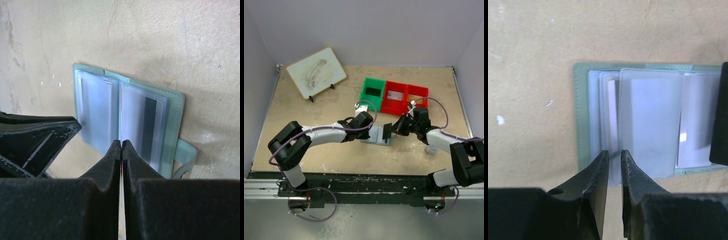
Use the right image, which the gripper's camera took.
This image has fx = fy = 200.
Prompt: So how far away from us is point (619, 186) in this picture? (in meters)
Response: 0.178 meters.

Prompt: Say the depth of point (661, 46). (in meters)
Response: Depth: 0.159 meters.

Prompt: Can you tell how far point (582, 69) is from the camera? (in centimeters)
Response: That's 15.3 centimeters.

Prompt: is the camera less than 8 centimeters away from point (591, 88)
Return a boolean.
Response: false

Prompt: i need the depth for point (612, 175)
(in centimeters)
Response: It's 17.2 centimeters away.

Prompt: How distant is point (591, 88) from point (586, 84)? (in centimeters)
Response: That's roughly 0.5 centimeters.

